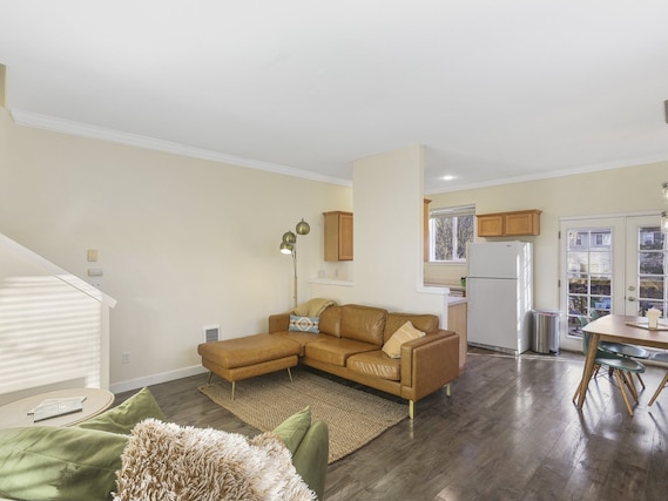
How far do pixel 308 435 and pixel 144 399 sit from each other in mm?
779

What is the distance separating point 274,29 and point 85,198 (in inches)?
107

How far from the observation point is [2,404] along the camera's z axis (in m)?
2.33

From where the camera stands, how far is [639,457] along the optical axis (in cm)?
259

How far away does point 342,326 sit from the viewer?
4318 millimetres

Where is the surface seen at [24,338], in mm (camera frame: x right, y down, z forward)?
(-2257, 641, 2405)

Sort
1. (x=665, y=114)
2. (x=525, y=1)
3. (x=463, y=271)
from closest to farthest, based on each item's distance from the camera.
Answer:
1. (x=525, y=1)
2. (x=665, y=114)
3. (x=463, y=271)

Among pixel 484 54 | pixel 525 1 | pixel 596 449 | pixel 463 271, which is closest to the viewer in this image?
pixel 525 1

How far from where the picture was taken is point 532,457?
257 cm

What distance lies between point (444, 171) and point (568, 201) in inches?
74.7

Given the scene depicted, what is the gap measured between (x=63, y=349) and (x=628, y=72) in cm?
463

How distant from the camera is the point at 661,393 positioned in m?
3.76

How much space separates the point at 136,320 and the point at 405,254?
10.3 feet

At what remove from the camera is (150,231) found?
382 centimetres

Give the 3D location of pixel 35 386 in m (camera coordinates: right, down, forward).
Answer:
(-2.20, 1.01, 2.44)

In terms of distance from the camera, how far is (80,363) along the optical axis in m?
2.63

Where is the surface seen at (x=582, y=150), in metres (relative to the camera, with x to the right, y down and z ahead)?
(3.09, -1.24, 4.45)

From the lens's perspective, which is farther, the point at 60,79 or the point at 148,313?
the point at 148,313

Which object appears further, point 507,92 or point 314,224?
point 314,224

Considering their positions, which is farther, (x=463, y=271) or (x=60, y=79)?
(x=463, y=271)

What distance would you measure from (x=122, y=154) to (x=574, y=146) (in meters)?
5.20

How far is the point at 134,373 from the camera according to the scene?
3669 millimetres

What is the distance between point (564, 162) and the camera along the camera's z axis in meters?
4.99
